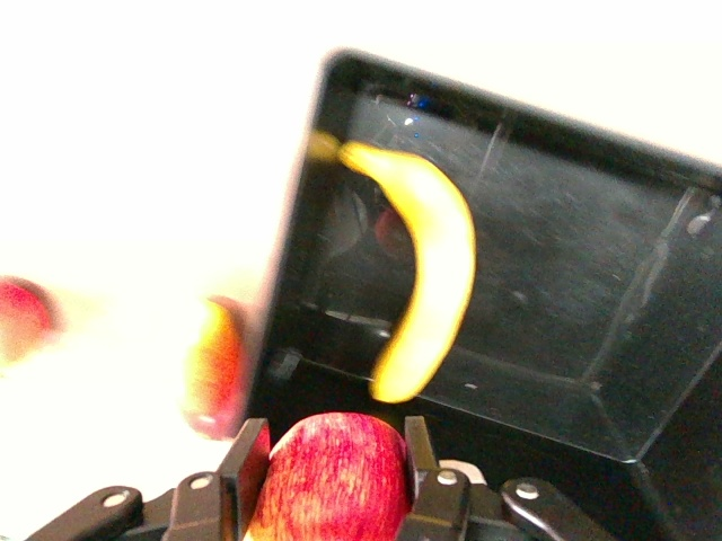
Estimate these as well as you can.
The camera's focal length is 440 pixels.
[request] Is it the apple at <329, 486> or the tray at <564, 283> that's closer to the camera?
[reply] apple
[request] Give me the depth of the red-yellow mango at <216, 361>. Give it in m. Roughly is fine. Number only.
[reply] 0.33
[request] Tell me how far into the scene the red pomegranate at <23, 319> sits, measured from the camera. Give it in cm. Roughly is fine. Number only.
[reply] 35
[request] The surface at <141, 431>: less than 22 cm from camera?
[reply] no
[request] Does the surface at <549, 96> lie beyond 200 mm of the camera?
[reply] yes
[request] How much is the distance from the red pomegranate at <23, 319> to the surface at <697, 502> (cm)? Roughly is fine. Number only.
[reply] 53
